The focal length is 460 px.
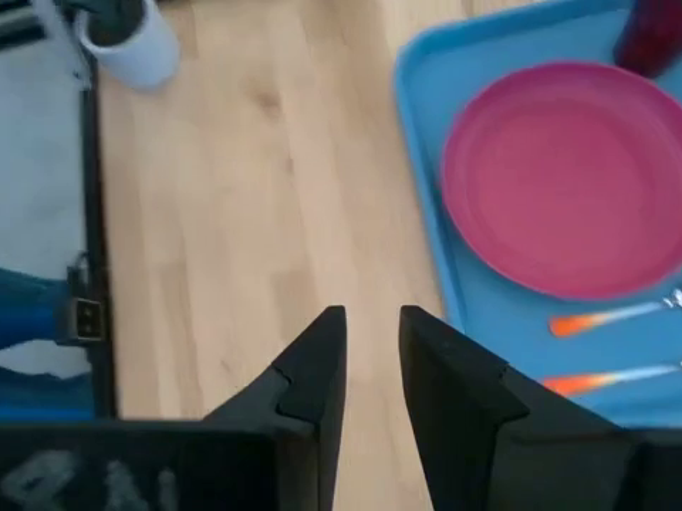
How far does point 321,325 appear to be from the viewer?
0.095 metres

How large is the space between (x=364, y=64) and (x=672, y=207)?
36.0 centimetres

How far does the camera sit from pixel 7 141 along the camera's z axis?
154.2 centimetres

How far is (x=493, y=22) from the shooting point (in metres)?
0.517

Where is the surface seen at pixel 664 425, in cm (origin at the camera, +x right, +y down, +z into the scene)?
(27.7, 14.5, 40.0)

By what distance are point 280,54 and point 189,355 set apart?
38.1cm

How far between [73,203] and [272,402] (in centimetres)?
163.8

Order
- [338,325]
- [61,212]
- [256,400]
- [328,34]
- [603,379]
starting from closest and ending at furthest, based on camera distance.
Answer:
[256,400] < [338,325] < [603,379] < [328,34] < [61,212]

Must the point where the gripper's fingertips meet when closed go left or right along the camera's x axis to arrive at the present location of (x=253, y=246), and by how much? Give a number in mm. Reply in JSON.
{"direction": "left", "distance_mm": 105}

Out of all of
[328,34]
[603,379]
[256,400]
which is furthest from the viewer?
[328,34]

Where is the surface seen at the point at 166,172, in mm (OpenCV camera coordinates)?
(-212, -101, 552)

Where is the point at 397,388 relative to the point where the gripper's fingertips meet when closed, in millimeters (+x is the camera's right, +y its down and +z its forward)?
(48, 112, 346)

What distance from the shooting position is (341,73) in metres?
0.557

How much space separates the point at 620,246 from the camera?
0.450m

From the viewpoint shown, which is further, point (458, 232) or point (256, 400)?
point (458, 232)

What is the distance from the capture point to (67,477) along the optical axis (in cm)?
3.4

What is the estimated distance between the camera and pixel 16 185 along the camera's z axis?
1.492 metres

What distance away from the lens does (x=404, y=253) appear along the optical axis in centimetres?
49.0

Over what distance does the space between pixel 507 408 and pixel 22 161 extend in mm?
1856

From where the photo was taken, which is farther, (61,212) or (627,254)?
(61,212)

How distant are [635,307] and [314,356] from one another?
465 mm

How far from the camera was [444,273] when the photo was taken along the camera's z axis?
45.5cm

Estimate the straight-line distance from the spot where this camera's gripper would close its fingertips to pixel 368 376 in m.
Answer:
0.367

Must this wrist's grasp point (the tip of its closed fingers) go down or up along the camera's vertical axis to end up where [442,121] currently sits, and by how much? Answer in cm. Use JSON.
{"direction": "up", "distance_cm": 16.9}

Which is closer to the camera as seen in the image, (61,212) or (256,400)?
(256,400)

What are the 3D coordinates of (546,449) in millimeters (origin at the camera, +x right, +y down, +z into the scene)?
(22, 21, 51)

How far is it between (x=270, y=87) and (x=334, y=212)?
0.186 meters
